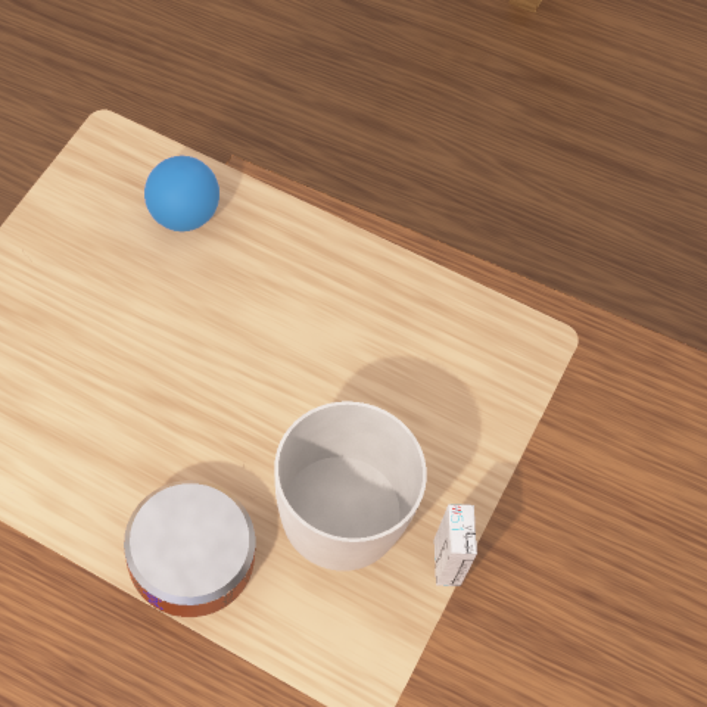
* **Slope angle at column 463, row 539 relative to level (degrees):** 0 deg
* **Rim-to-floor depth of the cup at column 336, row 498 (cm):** 7 centimetres
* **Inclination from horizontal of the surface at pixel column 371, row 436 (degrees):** 85 deg
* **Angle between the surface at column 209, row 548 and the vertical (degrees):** 90 deg
